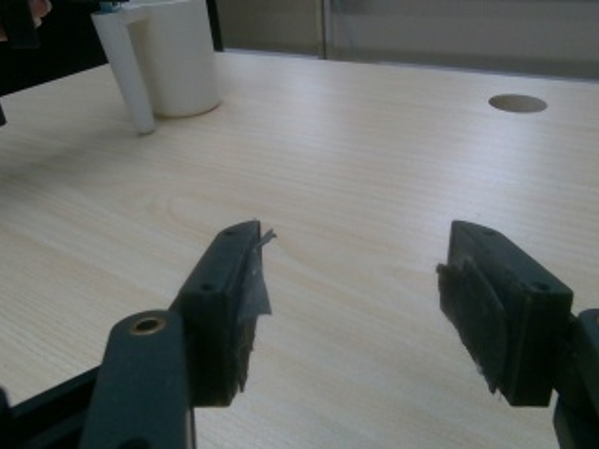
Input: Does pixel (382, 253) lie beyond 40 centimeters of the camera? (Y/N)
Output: N.
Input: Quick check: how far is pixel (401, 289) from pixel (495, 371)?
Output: 11.5 centimeters.
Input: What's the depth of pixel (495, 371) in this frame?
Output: 7.7 centimeters.
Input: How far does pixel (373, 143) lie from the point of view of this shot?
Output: 32.0 centimeters.
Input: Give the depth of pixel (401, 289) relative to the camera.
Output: 19.1 centimeters.
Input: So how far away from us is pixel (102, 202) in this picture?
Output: 27.7 centimeters.
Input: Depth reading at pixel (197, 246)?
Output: 23.1 centimeters.
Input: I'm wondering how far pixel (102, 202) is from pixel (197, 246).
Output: 9.2 centimeters.
